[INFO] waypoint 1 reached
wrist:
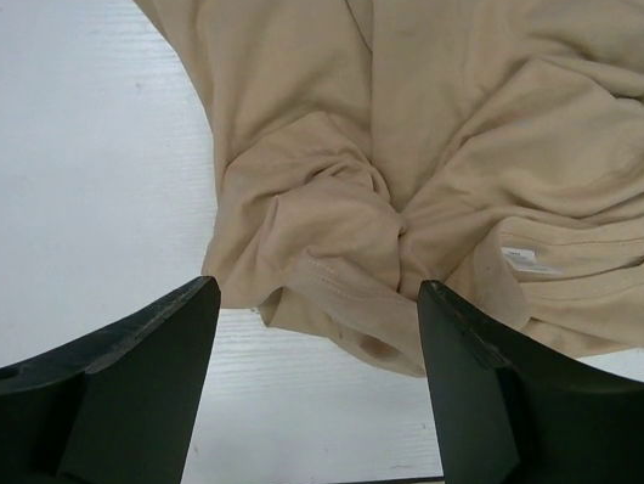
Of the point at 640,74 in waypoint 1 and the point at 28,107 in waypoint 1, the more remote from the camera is the point at 28,107 in waypoint 1.
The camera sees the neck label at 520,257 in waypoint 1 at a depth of 11 inches.
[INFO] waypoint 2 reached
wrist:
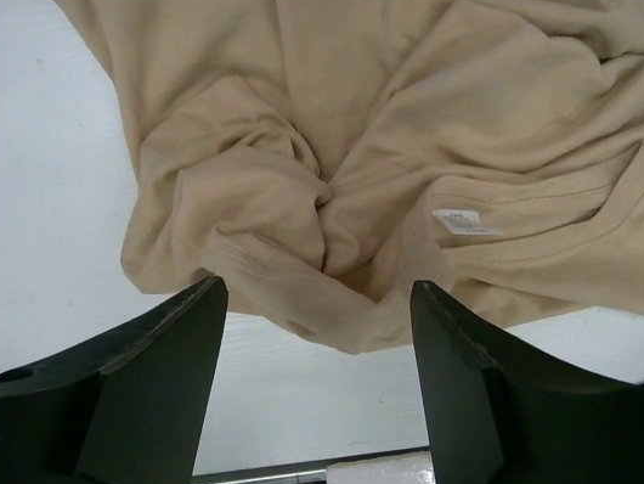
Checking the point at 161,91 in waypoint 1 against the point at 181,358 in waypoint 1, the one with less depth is the point at 181,358 in waypoint 1.
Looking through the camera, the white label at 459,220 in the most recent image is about 10 inches away.
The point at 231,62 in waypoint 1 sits 11 inches from the camera.
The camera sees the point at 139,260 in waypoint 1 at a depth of 13 inches.
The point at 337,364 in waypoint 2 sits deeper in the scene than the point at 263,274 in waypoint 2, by 4 inches.
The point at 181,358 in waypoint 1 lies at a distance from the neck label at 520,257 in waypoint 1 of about 9 inches.
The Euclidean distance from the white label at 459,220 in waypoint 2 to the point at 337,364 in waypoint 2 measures 5 inches.
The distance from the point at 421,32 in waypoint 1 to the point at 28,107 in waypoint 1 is 10 inches.
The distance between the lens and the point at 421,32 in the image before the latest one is 10 inches.
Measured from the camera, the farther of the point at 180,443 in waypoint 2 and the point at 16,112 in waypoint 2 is the point at 16,112 in waypoint 2.
